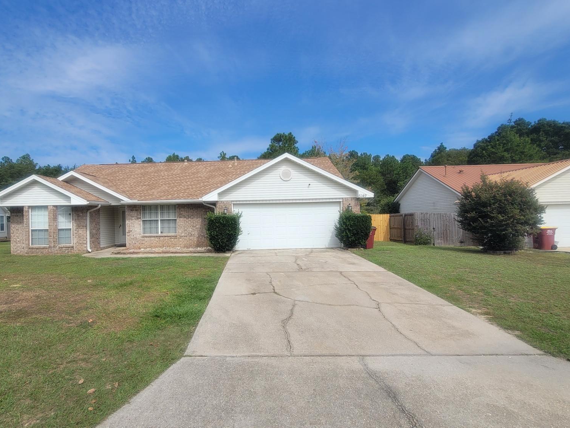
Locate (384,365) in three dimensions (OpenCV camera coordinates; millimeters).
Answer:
(1183, 1834, 4396)

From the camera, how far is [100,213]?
54.1ft

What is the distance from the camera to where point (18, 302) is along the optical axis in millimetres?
6421

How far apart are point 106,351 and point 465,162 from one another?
195 ft

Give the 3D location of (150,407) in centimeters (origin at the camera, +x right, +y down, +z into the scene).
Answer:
(-130, 185, 324)

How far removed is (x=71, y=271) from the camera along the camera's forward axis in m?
10.1

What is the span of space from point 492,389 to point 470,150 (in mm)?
61598

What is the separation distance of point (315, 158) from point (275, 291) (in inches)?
584

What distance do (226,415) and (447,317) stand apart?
4.54m

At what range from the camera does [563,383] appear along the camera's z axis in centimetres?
407

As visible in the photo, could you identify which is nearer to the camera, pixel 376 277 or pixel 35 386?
pixel 35 386

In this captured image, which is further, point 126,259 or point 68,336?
point 126,259

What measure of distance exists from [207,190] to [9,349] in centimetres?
1287

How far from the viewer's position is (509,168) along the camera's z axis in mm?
26142

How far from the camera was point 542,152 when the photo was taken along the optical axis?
53.2 m

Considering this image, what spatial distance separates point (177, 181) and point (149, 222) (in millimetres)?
2927

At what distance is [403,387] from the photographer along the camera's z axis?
12.5 ft

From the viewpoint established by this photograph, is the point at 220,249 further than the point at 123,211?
No

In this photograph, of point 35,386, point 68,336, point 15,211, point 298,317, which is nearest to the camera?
point 35,386

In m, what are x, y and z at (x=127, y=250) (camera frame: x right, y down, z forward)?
(-7.19, 1.67, 15.26)

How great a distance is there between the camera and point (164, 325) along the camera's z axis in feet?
18.0

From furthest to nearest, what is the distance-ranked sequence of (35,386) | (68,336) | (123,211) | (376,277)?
1. (123,211)
2. (376,277)
3. (68,336)
4. (35,386)

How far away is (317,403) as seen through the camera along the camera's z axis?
3.43 m
